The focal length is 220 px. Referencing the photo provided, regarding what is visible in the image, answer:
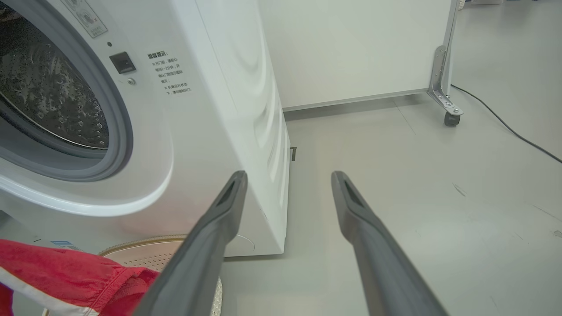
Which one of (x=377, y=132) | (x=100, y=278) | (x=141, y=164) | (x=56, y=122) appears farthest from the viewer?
(x=377, y=132)

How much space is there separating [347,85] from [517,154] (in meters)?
0.523

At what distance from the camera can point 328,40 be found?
69.5 cm

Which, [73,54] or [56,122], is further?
[56,122]

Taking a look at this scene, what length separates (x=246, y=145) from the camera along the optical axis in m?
0.310

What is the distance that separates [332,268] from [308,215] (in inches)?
5.55

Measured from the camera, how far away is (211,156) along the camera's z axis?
28.1cm

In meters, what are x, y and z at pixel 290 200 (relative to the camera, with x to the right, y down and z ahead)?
(0.030, 0.115, 0.599)

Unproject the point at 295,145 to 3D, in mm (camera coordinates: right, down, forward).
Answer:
(58, -46, 791)

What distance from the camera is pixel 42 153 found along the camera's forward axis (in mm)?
350

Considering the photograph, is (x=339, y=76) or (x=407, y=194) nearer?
(x=407, y=194)

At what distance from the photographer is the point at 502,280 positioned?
1.151 feet

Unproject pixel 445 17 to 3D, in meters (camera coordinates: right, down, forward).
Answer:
(0.503, -0.428, 0.627)

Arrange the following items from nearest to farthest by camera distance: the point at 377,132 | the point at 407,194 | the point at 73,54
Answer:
the point at 73,54
the point at 407,194
the point at 377,132

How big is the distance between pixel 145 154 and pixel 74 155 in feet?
0.622

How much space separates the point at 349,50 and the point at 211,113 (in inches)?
25.28

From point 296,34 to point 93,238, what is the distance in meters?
0.764

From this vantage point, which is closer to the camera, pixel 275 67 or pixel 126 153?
pixel 126 153

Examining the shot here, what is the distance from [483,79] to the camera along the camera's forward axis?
85.1 cm

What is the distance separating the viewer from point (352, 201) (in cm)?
8.5

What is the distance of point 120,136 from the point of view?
0.935ft

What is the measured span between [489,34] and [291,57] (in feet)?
4.498

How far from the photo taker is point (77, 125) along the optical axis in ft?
1.341
